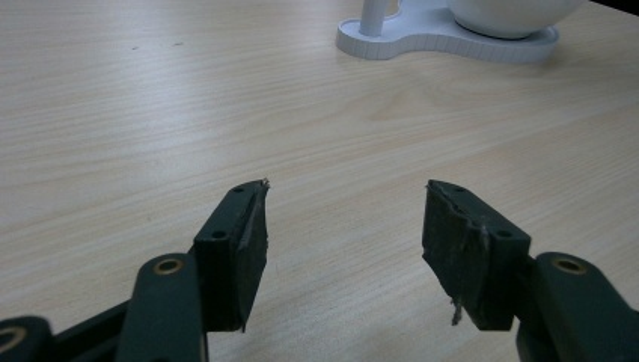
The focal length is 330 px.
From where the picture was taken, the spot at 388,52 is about 285 millimetres away.
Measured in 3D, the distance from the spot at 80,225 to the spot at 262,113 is 115 millimetres.
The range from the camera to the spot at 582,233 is 158 millimetres.
